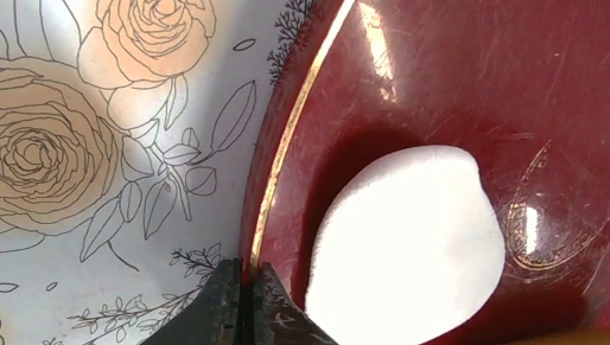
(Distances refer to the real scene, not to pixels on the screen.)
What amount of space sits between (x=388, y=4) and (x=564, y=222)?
0.433 ft

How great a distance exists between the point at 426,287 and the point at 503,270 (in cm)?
4.7

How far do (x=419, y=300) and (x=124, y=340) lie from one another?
0.102 m

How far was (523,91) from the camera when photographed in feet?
0.580

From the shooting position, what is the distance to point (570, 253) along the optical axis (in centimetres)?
22.9

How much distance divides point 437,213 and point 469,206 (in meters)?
0.013

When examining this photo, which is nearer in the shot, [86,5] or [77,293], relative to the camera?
[86,5]

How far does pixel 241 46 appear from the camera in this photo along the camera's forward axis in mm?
127

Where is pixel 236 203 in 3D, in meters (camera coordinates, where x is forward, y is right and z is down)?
(0.143, -0.020, 0.009)

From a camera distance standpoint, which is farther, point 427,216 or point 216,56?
point 427,216

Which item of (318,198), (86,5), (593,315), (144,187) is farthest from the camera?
(593,315)

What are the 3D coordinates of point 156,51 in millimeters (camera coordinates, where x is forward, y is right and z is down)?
(117, -35, -28)

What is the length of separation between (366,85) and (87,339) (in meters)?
0.105

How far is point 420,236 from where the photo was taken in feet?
0.556

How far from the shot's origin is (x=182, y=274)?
0.142 meters

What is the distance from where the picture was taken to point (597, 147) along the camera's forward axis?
20.9cm

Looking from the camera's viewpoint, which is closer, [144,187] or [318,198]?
[144,187]

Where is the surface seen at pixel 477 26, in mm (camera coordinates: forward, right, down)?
(157, 49, -42)

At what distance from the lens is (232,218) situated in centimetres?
14.4

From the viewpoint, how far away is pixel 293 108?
0.109 m

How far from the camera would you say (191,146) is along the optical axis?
0.130m

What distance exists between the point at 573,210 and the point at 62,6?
0.202 m

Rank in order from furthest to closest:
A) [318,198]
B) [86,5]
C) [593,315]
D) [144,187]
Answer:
[593,315] → [318,198] → [144,187] → [86,5]
